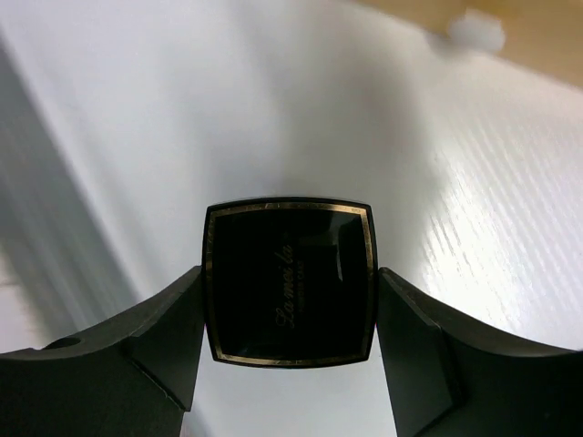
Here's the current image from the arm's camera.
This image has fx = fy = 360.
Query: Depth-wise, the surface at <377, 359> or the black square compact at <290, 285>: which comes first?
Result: the black square compact at <290, 285>
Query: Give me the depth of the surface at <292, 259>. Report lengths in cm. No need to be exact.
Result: 13 cm
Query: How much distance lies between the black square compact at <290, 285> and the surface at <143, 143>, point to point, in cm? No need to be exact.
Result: 13 cm
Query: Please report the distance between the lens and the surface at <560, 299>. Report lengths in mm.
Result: 170 mm
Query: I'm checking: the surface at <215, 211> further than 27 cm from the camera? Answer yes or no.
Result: no
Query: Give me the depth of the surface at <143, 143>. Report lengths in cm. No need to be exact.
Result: 20 cm
